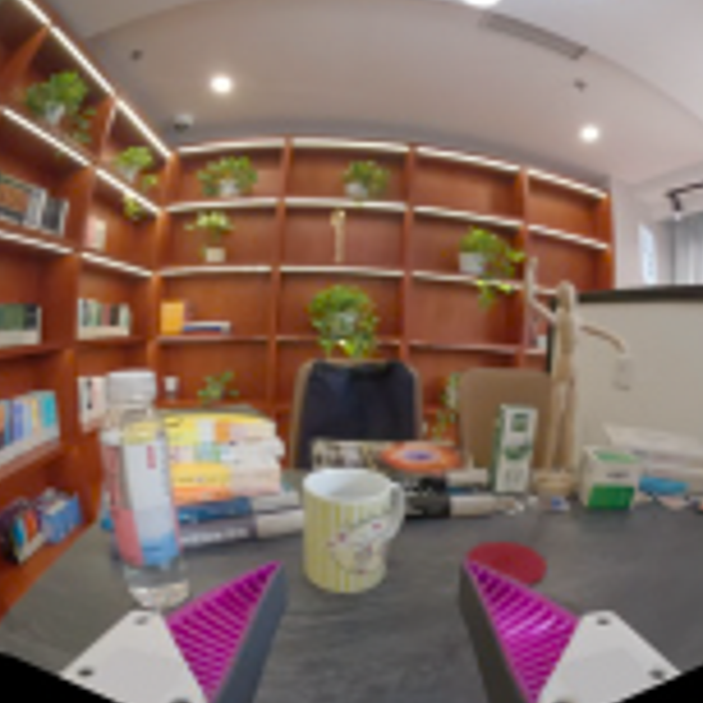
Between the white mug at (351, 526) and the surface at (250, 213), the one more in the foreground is the white mug at (351, 526).
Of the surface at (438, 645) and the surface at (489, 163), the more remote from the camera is the surface at (489, 163).
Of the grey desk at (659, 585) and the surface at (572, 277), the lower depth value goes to the grey desk at (659, 585).
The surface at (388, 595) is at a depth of 305 millimeters.
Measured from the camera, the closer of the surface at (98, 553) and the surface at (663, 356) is the surface at (98, 553).
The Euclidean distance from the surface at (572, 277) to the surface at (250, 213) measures 2291 millimeters.
